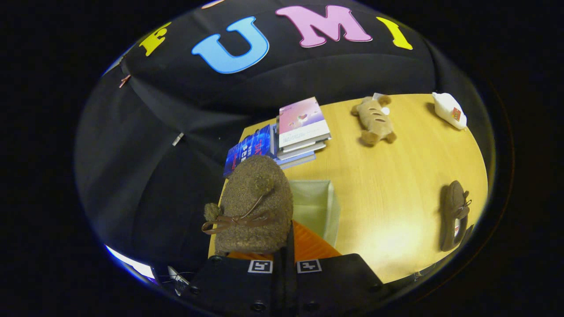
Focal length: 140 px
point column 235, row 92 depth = 0.626 m
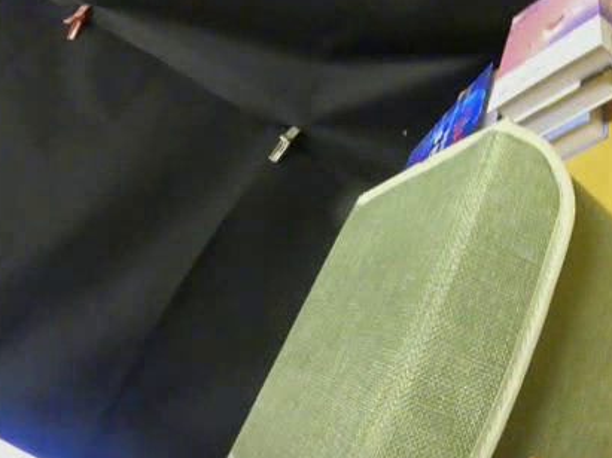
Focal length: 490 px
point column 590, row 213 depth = 0.239 m
